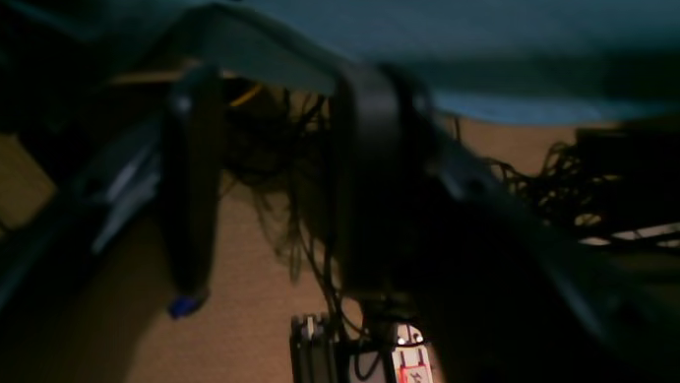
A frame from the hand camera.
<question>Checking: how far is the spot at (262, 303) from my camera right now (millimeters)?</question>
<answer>The camera is 919 mm from the spot at (262, 303).</answer>
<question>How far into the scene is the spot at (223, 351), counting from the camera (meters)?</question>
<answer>That's 0.894 m.</answer>
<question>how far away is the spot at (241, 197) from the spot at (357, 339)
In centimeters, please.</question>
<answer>Roughly 30.9 cm in a straight line.</answer>
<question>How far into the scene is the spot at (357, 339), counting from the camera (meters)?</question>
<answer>Close to 0.890 m.</answer>
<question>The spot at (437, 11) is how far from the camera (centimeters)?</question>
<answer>22.1 cm from the camera.</answer>
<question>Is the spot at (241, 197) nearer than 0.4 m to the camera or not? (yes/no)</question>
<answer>No.</answer>
